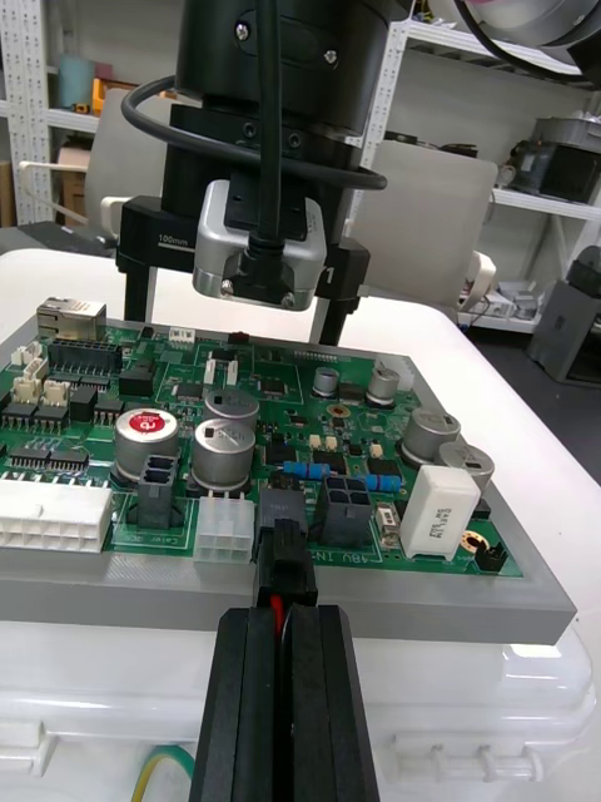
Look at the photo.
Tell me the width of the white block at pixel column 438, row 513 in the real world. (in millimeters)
approximately 16 mm
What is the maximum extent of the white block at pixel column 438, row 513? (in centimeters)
approximately 2.5 cm
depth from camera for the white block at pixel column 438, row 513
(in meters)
approximately 0.127 m
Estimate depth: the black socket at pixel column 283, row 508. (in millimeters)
approximately 128 mm
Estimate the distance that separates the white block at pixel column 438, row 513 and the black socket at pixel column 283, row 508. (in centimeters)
approximately 4.0 cm
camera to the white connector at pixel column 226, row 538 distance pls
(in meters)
approximately 0.120 m
